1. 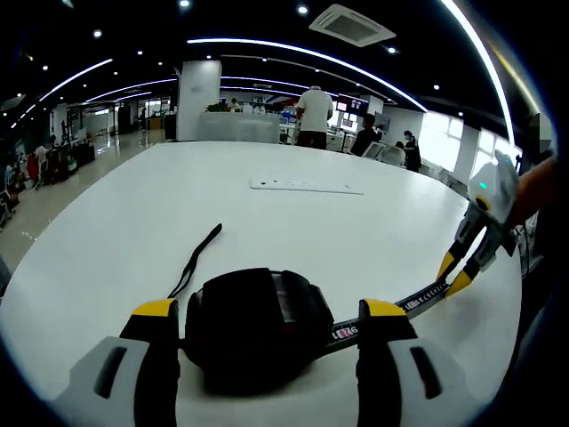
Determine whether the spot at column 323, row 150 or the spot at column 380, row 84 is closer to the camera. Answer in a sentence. The nearer to the camera, of the spot at column 323, row 150 and the spot at column 380, row 84, is the spot at column 323, row 150.
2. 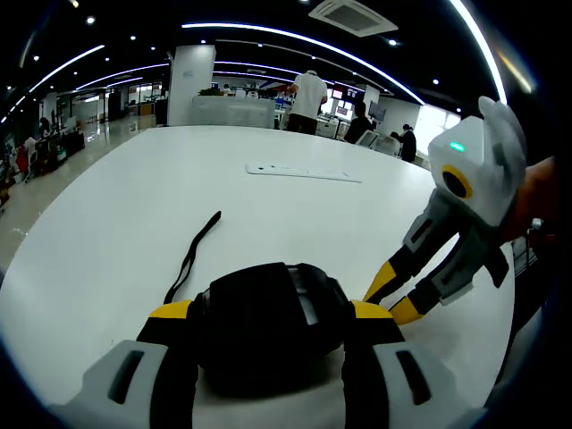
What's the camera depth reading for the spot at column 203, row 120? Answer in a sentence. The range from the camera to the spot at column 203, row 120 is 82.0cm.
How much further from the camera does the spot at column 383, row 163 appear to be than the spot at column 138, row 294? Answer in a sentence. The range offset of the spot at column 383, row 163 beyond the spot at column 138, row 294 is 69.3cm.
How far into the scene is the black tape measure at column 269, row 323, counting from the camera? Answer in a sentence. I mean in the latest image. Looking through the camera, the black tape measure at column 269, row 323 is about 6.1cm away.
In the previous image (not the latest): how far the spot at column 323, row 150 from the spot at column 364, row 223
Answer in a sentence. The vector from the spot at column 323, row 150 to the spot at column 364, row 223 has a length of 78.0cm.
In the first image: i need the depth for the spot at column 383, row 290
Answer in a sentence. In camera coordinates, the spot at column 383, row 290 has a depth of 18.5cm.
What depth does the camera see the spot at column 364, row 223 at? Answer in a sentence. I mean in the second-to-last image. Along the camera's viewing axis, the spot at column 364, row 223 is 31.9cm out.
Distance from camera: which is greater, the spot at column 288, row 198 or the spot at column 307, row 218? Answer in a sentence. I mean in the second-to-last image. For the spot at column 288, row 198 versus the spot at column 307, row 218, the deeper object is the spot at column 288, row 198.
